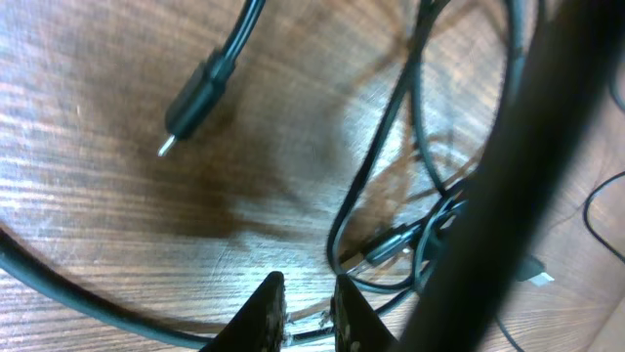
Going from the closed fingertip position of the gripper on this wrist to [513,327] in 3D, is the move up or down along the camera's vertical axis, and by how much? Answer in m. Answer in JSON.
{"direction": "down", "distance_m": 0.121}

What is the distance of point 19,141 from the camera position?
0.214 ft

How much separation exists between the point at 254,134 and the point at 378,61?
0.05 metres

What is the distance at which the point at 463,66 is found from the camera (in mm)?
129

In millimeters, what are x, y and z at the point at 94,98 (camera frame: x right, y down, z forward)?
(-48, -17, 69)

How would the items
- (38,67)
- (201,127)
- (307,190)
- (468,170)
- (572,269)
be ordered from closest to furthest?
(38,67), (201,127), (307,190), (468,170), (572,269)

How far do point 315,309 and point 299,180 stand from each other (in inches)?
2.57

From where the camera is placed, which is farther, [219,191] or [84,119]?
[219,191]

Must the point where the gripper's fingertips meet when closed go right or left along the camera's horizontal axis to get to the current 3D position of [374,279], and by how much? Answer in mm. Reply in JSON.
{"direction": "right", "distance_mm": 31}

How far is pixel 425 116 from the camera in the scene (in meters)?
0.13

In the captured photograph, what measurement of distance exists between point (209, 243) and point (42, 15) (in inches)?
2.65

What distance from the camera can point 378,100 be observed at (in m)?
0.11

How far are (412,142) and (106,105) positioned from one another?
106 mm

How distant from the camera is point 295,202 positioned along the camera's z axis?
110 mm

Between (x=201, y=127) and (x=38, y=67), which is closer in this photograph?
(x=38, y=67)

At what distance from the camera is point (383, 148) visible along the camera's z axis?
122mm

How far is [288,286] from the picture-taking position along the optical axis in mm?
124

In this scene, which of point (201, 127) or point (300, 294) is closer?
point (201, 127)

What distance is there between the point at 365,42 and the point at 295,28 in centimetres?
2.5

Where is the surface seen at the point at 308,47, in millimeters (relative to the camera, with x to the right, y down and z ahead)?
(-1, -37, 91)

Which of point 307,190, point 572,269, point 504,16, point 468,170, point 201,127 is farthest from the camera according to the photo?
point 572,269

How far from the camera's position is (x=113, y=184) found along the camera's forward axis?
7.8 cm

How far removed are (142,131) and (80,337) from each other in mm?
62

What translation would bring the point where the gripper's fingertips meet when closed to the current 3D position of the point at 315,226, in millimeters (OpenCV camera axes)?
(2, -15, 24)

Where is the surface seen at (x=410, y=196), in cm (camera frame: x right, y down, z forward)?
(4.4, 0.9, 14.4)

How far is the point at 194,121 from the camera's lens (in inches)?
3.16

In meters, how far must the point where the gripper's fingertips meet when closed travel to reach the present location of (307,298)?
0.04
